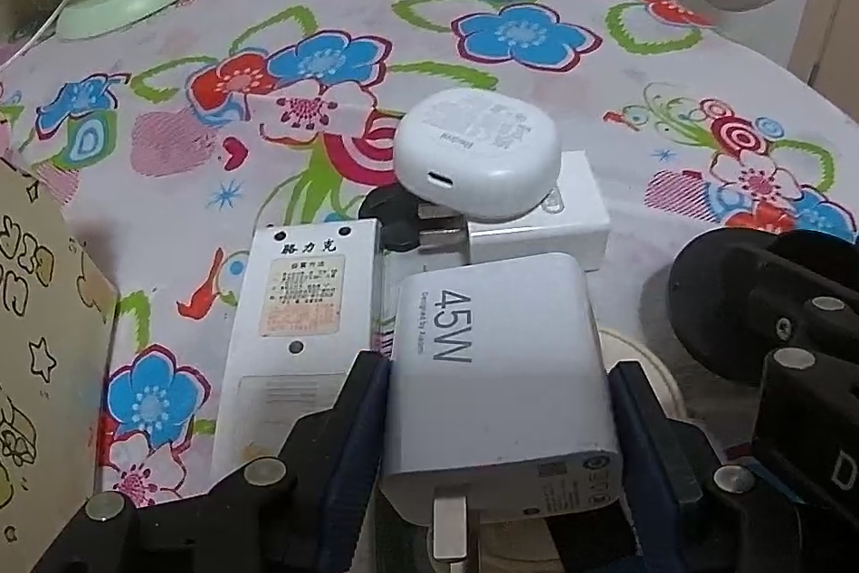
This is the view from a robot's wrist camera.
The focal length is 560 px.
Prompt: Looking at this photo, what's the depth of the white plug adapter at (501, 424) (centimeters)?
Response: 9.9 centimeters

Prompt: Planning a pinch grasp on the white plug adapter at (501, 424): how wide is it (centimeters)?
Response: 4.3 centimeters

